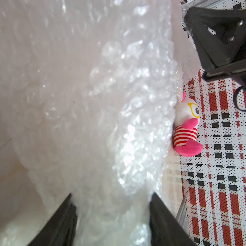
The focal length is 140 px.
How far forward, along the gripper's axis, is the striped plush at (187, 125) from the tips of the jaws (cm)? Round it.

32

Quick one: is the striped plush at (187, 125) leftward of the tool tip? Write 1 for yes and 0 for no.

0

